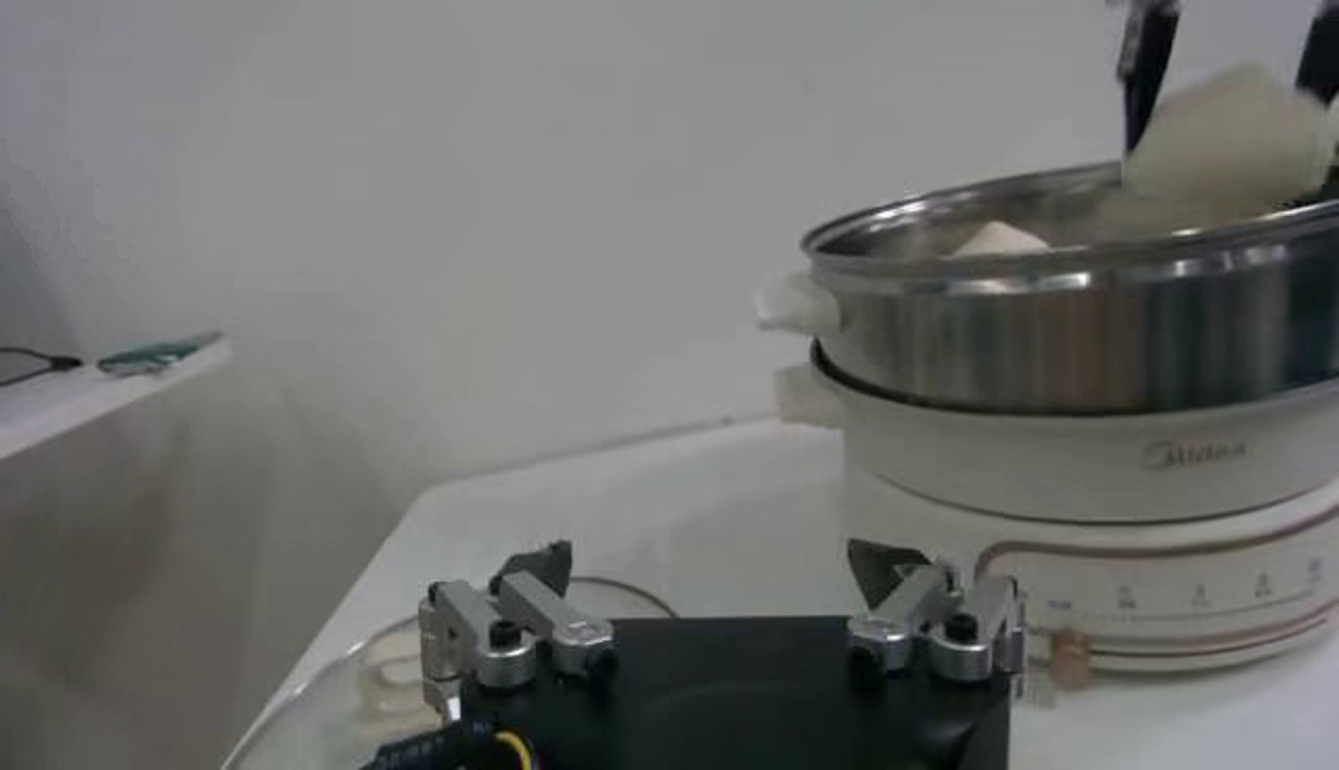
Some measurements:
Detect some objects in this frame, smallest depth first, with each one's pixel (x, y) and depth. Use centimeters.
1. stainless steel steamer pot: [1111, 319]; 27.3 cm
2. white electric cooker: [1141, 436]; 28.6 cm
3. white shelf: [42, 409]; 45.3 cm

